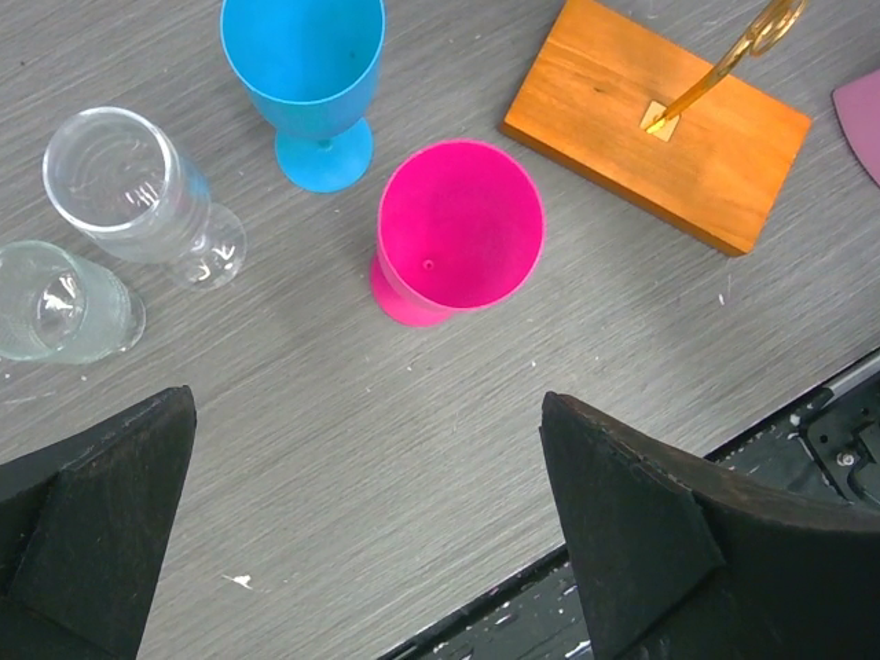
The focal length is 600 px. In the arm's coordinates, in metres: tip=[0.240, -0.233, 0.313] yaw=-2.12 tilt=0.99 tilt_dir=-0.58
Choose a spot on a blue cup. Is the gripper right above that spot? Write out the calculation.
Blue cup: pixel (301, 44)
Where the gripper would land: (351, 401)
Offset right in the picture: about -0.032 m
Offset up in the picture: about 0.216 m
Picture right, in the arm's axes = (cos(yaw), sin(yaw)) = (cos(-2.12), sin(-2.12)) = (-0.522, -0.853)
Picture up, in the arm's axes = (-sin(yaw), cos(yaw)) = (0.853, -0.522)
Move = offset right * picture right + offset up * picture up = -0.032 * (-0.522, -0.853) + 0.216 * (0.853, -0.522) = (0.201, -0.085) m
New position = tip + move = (0.240, -0.233) + (0.201, -0.085) = (0.441, -0.318) m
Distance to move = sqrt(0.201^2 + (-0.085)^2) = 0.218 m
Lined up (within 0.02 m)? 0.218 >= 0.02, so no
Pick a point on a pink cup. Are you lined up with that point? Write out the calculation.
Pink cup: pixel (459, 220)
Where the gripper would land: (351, 401)
Offset right in the picture: about 0.065 m
Offset up in the picture: about 0.110 m
Picture right, in the arm's axes = (cos(yaw), sin(yaw)) = (cos(-2.12), sin(-2.12)) = (-0.522, -0.853)
Picture up, in the arm's axes = (-sin(yaw), cos(yaw)) = (0.853, -0.522)
Move = offset right * picture right + offset up * picture up = 0.065 * (-0.522, -0.853) + 0.110 * (0.853, -0.522) = (0.060, -0.113) m
New position = tip + move = (0.240, -0.233) + (0.060, -0.113) = (0.300, -0.346) m
Distance to move = sqrt(0.060^2 + (-0.113)^2) = 0.128 m
Lined up (within 0.02 m)? 0.128 >= 0.02, so no
